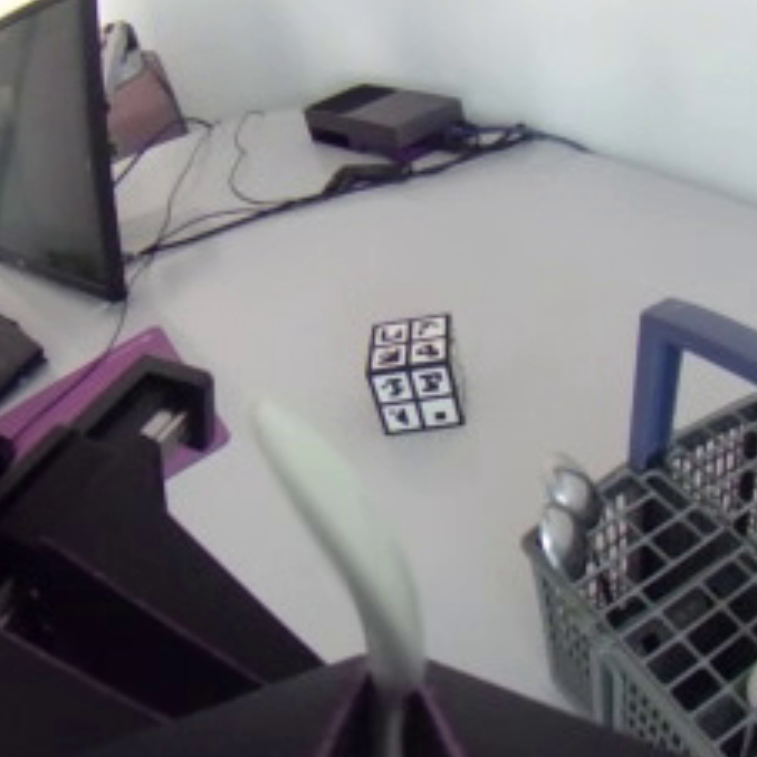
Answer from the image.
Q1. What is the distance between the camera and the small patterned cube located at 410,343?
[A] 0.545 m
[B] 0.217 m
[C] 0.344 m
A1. A

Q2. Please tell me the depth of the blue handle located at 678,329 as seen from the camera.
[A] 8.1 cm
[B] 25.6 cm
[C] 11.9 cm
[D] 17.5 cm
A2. B

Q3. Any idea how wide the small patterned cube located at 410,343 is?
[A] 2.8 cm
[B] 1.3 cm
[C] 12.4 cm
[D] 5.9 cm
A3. D

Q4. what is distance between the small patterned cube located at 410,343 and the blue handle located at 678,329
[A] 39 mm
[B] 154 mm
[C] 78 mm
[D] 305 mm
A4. D

